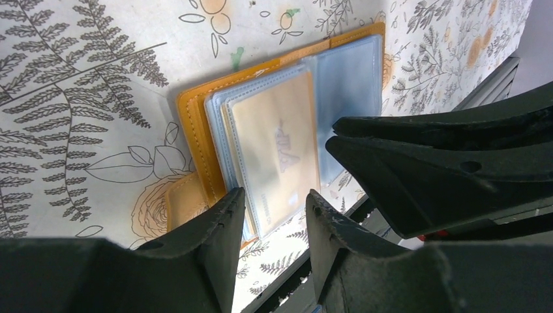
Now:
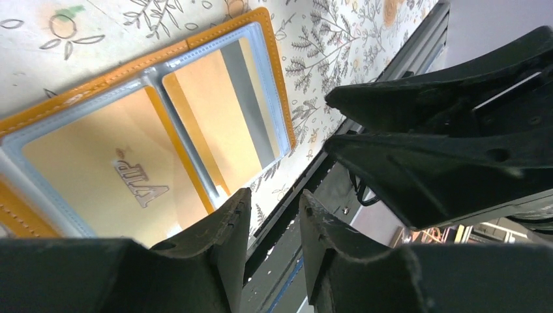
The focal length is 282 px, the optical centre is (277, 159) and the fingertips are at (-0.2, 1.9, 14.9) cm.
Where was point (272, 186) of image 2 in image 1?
[356, 186]
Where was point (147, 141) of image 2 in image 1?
[299, 118]
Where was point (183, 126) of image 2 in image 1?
[321, 111]
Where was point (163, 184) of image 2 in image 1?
[297, 155]
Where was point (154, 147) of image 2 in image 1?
[301, 123]
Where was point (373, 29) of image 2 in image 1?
[458, 67]
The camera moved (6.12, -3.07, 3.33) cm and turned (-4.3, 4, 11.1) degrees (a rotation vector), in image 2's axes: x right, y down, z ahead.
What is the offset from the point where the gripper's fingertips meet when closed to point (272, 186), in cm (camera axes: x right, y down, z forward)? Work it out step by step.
In image 1: (356, 186)
Lens distortion: small
With the camera's turn undone = (356, 186) rotated by (4.3, -4, -11.1) degrees = (337, 151)
Parallax in x = 337 - 272 = 65 px
Pixels from centre = 337 - 277 = 60 px
Depth = (focal length * move right - pixels from centre * move ahead) / parallax = (282 * 6.12 - 60 * 3.33) / 65 = (1725.84 - 199.8) / 65 = 1526.04 / 65 = 23.5 cm
Right of the camera = (x - centre x) * depth / focal length = (272 - 277) * 23.5 / 282 = -0.4 cm
Down from the camera = (y - centre y) * depth / focal length = (186 - 159) * 23.5 / 282 = 2.2 cm
Offset = (right, down, depth) - fingertips = (-0.4, 2.2, 23.5) - (-0.2, 1.9, 14.9) = (-0.2, 0.3, 8.6) cm
Would the fingertips close on that exact spot? no
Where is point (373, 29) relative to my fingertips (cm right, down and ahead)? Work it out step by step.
In image 1: (458, 67)
Lens distortion: small
With the camera's turn undone = (458, 67) rotated by (4.3, -4, -11.1) degrees = (414, 16)
Parallax in x = 414 - 373 = 41 px
Pixels from centre = 414 - 277 = 137 px
Depth = (focal length * move right - pixels from centre * move ahead) / parallax = (282 * 6.12 - 137 * 3.33) / 41 = (1725.84 - 456.21) / 41 = 1269.63 / 41 = 31.0 cm
Right of the camera ~ 10.7 cm
Down from the camera ~ -14.5 cm
Offset = (right, down, depth) - fingertips = (10.7, -14.5, 31.0) - (-0.2, 1.9, 14.9) = (10.9, -16.4, 16.1) cm
Would the fingertips close on that exact spot? no
